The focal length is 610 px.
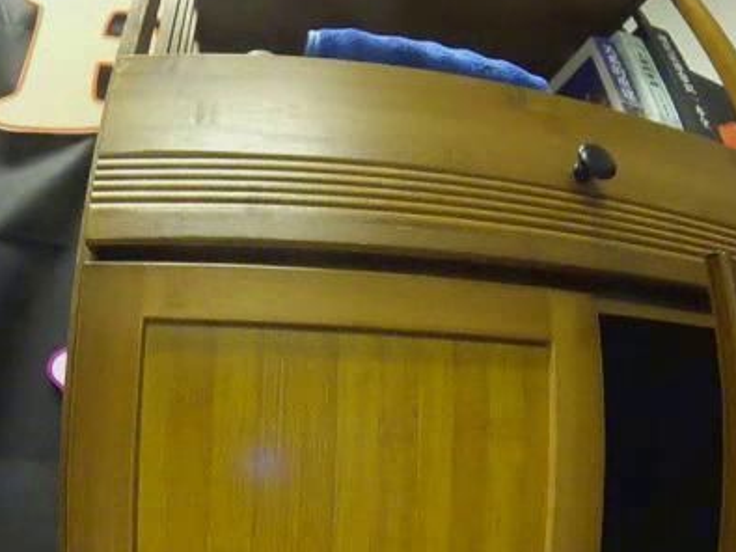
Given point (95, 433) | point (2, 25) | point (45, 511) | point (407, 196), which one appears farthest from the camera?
point (2, 25)

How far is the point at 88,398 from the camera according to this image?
232mm

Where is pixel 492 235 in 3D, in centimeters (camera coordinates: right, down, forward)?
(6.5, -2.5, 30.6)

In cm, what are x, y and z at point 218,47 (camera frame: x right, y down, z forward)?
(-18.2, -36.6, 75.0)

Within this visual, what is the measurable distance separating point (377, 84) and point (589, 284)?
0.173 meters

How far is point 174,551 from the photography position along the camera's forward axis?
8.65 inches

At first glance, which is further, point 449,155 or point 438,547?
point 449,155

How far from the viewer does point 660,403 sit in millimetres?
323

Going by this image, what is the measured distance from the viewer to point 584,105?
37.6 cm

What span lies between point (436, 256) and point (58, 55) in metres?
0.681

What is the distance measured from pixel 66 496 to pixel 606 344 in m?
0.292

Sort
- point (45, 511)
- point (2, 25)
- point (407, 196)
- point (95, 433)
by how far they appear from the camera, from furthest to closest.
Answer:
1. point (2, 25)
2. point (45, 511)
3. point (407, 196)
4. point (95, 433)

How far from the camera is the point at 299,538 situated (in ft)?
0.772

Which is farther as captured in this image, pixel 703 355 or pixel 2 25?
pixel 2 25

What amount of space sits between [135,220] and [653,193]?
306mm

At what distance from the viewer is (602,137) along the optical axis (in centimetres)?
36.4

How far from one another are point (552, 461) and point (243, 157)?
9.08 inches

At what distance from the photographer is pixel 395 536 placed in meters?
0.246

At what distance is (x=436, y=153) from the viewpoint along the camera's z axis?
12.69 inches

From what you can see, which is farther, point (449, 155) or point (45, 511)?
point (45, 511)

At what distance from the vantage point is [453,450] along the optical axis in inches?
10.49

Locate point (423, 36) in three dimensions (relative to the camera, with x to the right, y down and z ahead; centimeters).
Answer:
(8.7, -37.1, 74.8)

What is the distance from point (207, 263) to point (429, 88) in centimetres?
18.4
